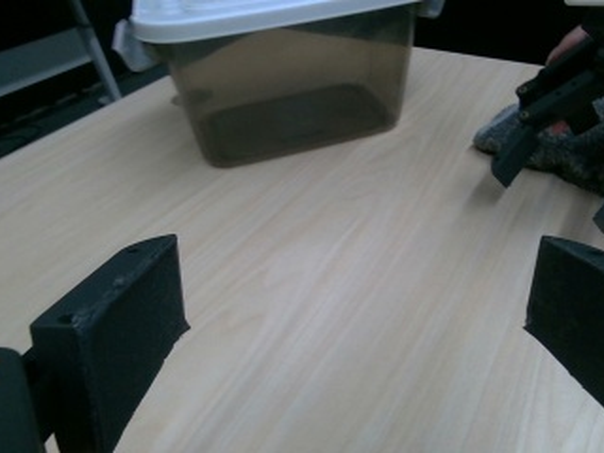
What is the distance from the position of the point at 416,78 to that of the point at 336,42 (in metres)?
0.196

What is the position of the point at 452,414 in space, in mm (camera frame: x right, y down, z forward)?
(75, 94, 201)

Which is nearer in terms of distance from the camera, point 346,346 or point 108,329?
point 108,329

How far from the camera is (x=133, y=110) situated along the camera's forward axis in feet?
1.619

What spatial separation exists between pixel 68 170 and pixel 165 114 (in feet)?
0.407

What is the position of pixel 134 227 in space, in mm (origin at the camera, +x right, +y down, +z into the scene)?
(-133, 1, 332)

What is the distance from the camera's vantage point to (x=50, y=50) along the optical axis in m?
1.812

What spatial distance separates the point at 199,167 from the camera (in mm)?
387

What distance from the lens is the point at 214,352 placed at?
24.2 centimetres

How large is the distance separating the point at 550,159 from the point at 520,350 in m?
0.173

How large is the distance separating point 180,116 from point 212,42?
186 mm

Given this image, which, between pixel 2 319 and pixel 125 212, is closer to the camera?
pixel 2 319

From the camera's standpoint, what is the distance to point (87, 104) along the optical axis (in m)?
2.043

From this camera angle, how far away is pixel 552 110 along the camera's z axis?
261 millimetres

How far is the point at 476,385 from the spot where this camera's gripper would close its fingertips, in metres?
0.146

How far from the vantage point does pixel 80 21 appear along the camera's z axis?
1756 millimetres

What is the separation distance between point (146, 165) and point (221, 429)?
274 millimetres

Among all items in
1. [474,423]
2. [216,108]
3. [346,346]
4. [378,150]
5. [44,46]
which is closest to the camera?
[474,423]

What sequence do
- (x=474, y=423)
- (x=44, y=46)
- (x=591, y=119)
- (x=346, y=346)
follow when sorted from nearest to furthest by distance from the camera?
(x=474, y=423) < (x=346, y=346) < (x=591, y=119) < (x=44, y=46)

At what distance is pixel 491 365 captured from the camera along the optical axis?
0.217 meters

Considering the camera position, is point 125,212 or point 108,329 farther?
point 125,212

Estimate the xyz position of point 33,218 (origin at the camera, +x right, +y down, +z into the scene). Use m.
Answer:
(-0.230, -0.007, 0.357)

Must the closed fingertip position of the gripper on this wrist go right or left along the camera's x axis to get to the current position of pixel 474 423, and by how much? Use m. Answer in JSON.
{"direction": "right", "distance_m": 0.070}

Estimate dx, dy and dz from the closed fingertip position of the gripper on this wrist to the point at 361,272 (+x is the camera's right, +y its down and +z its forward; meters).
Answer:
(0.025, 0.025, 0.162)

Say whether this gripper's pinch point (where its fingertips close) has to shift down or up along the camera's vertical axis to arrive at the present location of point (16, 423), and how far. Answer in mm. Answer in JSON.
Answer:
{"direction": "down", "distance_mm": 17}

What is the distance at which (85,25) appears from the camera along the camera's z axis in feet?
5.791

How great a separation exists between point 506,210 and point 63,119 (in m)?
2.133
